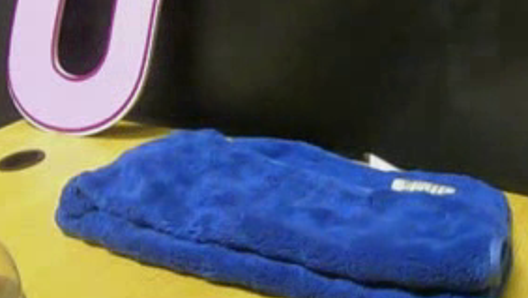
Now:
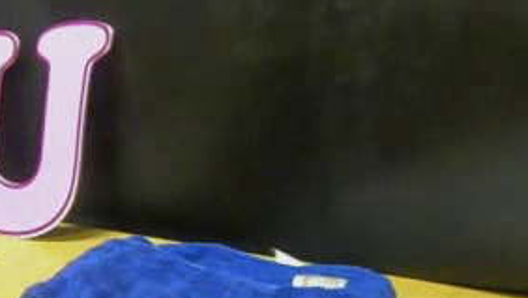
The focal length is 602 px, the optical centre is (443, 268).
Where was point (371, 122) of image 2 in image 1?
[500, 12]
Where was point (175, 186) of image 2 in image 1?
[259, 88]
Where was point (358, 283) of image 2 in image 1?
[470, 192]
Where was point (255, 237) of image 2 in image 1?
[348, 141]
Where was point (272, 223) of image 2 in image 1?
[369, 132]
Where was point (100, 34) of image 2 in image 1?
out of view
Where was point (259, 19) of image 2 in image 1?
out of view
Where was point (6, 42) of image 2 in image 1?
out of view
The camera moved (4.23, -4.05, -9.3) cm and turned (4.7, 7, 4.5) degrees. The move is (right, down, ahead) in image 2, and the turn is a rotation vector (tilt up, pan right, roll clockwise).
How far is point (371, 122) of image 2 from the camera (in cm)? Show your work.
Same point in image 1: (500, 12)
Lens distortion: too large to triangulate
Depth by eye ≈ 56.3 cm
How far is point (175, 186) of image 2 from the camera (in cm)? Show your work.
Same point in image 1: (259, 88)
Lens distortion: too large to triangulate
Depth by eye ≈ 63.9 cm
